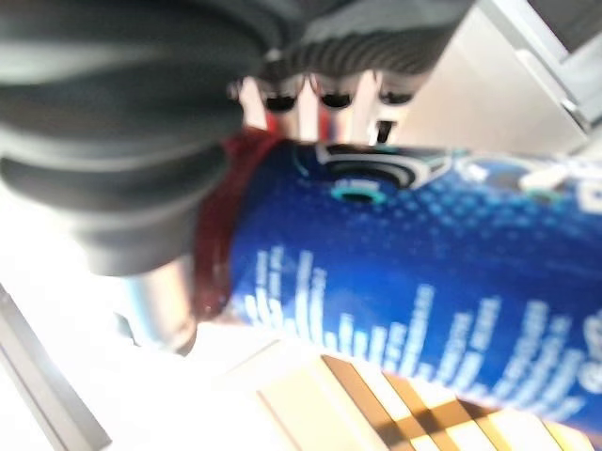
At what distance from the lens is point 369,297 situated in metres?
0.094

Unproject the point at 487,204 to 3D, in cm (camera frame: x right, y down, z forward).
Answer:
(5.5, -1.0, 8.2)

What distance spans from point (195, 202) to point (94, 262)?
2.7 cm

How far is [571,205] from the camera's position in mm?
76

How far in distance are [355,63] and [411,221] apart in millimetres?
49

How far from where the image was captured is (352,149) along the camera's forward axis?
3.97 inches

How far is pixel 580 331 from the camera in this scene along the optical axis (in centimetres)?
6.8

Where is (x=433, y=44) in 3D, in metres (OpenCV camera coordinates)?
(0.041, -0.055, 0.083)

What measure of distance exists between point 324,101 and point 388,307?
0.288 feet

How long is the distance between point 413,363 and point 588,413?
42 mm

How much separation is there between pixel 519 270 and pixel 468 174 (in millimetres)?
30

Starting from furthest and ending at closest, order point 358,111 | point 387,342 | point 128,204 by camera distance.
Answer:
point 358,111, point 387,342, point 128,204

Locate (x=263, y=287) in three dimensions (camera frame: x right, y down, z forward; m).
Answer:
(-0.009, 0.017, 0.109)

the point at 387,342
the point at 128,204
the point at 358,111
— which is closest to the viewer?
the point at 128,204

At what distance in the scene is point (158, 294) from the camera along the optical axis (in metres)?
0.083

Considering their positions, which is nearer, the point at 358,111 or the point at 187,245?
the point at 187,245

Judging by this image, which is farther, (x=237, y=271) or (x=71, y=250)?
(x=237, y=271)

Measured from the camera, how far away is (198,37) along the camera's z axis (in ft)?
0.165

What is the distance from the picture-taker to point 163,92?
52mm

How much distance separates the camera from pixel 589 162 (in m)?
0.087

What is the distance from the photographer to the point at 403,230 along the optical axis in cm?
8.9

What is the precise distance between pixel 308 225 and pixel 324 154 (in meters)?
0.045
